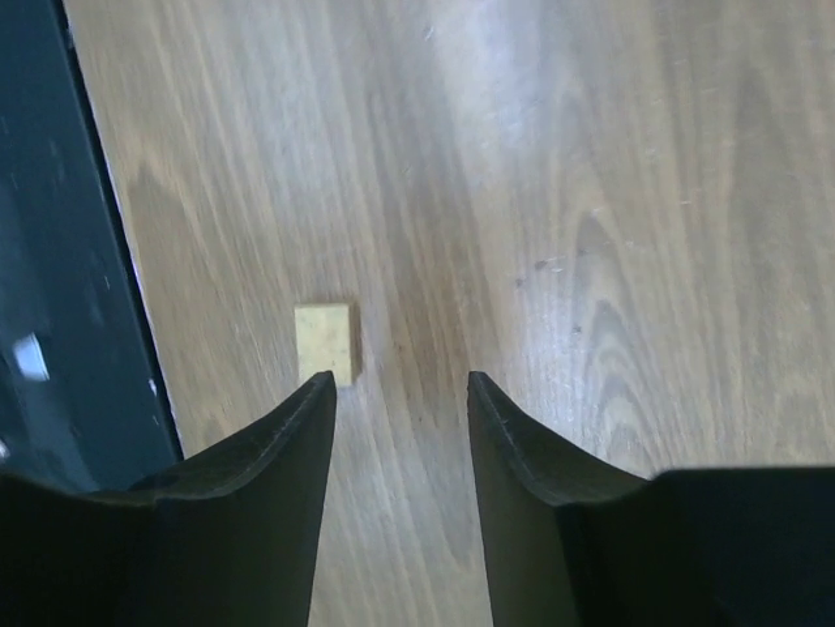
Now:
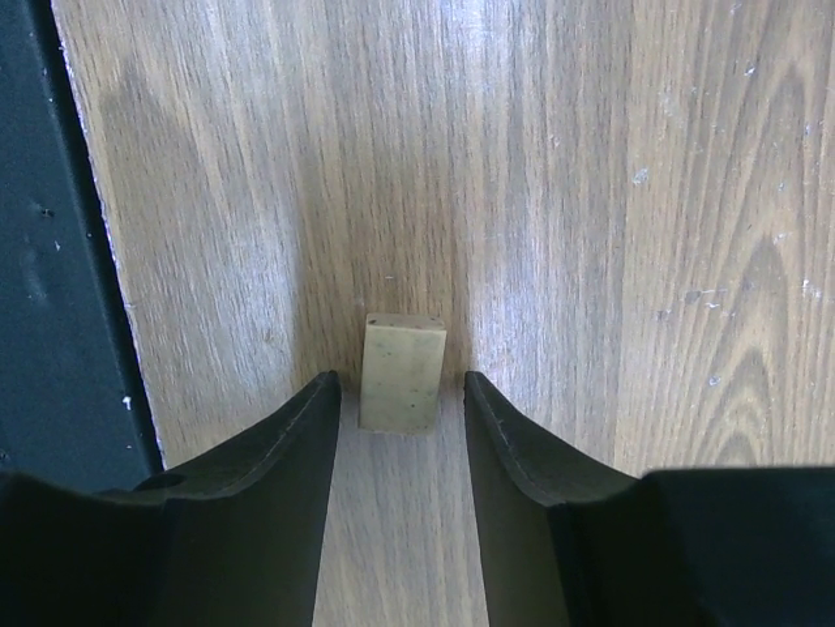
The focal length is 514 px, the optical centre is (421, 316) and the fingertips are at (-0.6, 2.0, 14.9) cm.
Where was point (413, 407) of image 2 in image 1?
[334, 363]
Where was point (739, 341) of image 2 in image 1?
[588, 296]
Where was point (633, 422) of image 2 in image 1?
[519, 371]
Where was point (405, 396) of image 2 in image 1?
[326, 355]
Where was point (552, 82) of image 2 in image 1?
[400, 134]
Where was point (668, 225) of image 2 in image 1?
[506, 213]
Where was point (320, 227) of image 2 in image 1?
[264, 249]
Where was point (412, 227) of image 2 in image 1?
[324, 240]
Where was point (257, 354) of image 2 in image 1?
[232, 342]
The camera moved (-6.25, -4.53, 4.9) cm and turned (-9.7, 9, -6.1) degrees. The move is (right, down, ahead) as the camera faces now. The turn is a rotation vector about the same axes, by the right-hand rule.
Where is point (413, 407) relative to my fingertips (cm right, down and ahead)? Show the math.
Match in image 1: (334, 363)
Lens distortion: small
Corrected for the turn = (334, 363) rotated by (9.7, -9, 6.1) degrees = (248, 262)
Parallax in x = 248 - 413 = -165 px
Pixels from centre = 248 - 421 = -173 px
Depth = (focal length × move right - pixels from centre × move ahead) / parallax = (514 × (-6.25) - (-173) × 4.9) / (-165) = (-3212.5 - (-847.7)) / (-165) = -2364.8 / (-165) = 14.3 cm
Right of the camera = (x - centre x) × depth / focal length = (413 - 421) × 14.3 / 514 = -0.2 cm
Down from the camera = (y - centre y) × depth / focal length = (407 - 316) × 14.3 / 514 = 2.5 cm
Offset = (right, down, depth) - fingertips = (-0.2, 2.5, 14.3) - (-0.6, 2.0, 14.9) = (0.4, 0.5, -0.6) cm
Between the fingers? yes
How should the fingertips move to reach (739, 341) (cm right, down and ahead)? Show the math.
Match in image 1: (588, 296)
Lens distortion: small
Corrected for the turn = (588, 296) rotated by (9.7, -9, 6.1) degrees = (510, 223)
Parallax in x = 510 - 739 = -229 px
Pixels from centre = 510 - 421 = 89 px
Depth = (focal length × move right - pixels from centre × move ahead) / parallax = (514 × (-6.25) - 89 × 4.9) / (-229) = (-3212.5 - 436.1) / (-229) = -3648.6 / (-229) = 15.9 cm
Right of the camera ≈ 10.0 cm
Down from the camera ≈ 0.8 cm
Offset = (right, down, depth) - fingertips = (10.0, 0.8, 15.9) - (-0.6, 2.0, 14.9) = (10.6, -1.2, 1.0) cm
Between the fingers? no
